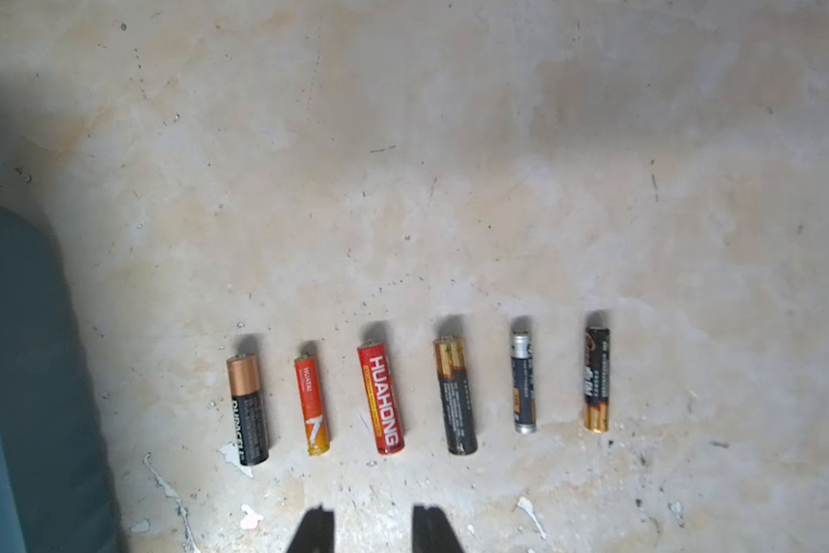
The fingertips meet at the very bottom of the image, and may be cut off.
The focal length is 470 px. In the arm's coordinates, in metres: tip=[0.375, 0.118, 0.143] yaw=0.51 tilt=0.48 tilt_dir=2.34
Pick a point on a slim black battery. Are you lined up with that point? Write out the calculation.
Slim black battery: pixel (452, 369)
Where the gripper would land: (397, 385)
Offset right in the picture ≈ 0.024 m
Offset up in the picture ≈ 0.011 m
Picture right, in the arm's axes = (cos(yaw), sin(yaw)) = (cos(0.51), sin(0.51)) = (0.873, 0.488)
Picture up, in the arm's axes = (-sin(yaw), cos(yaw)) = (-0.488, 0.873)
Move = offset right · picture right + offset up · picture up = 0.024 · (0.873, 0.488) + 0.011 · (-0.488, 0.873) = (0.016, 0.021) m
Target = tip + move = (0.375, 0.118) + (0.016, 0.021) = (0.391, 0.139) m
Distance to move = √(0.016² + 0.021²) = 0.026 m
Lined up (within 0.02 m)? 0.026 ≥ 0.02, so no
